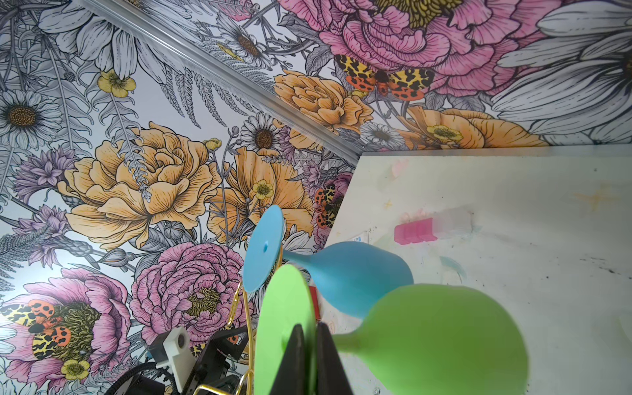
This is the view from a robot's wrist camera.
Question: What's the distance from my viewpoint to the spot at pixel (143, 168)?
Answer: The camera is 566 mm from the spot at pixel (143, 168).

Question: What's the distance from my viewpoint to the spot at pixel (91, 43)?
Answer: The camera is 487 mm from the spot at pixel (91, 43).

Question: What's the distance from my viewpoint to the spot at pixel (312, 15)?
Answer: The camera is 311 mm from the spot at pixel (312, 15).

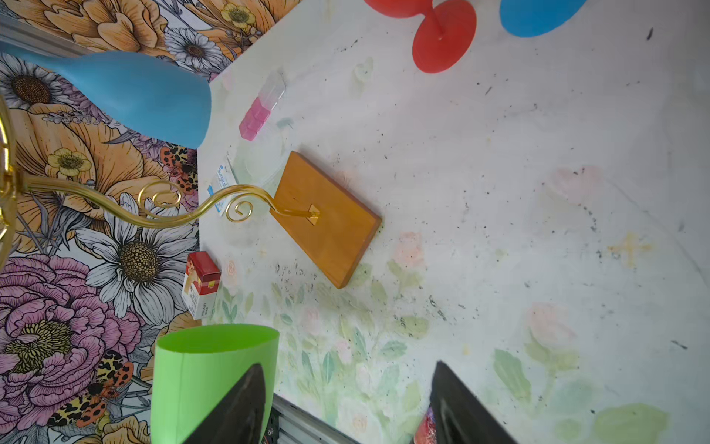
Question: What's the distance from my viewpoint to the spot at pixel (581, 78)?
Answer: The camera is 227 mm from the spot at pixel (581, 78).

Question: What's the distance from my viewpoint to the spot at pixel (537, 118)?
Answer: The camera is 247 mm from the spot at pixel (537, 118).

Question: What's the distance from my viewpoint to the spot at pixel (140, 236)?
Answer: The camera is 645 mm from the spot at pixel (140, 236).

